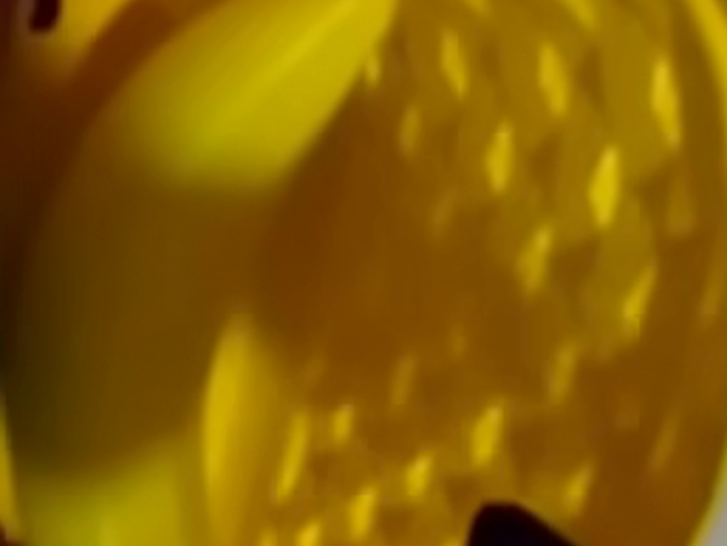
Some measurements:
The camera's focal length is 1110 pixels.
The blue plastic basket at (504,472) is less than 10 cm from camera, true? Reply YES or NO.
no blue plastic basket in view
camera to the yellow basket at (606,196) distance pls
~16.4 cm
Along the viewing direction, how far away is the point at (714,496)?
~14.7 cm
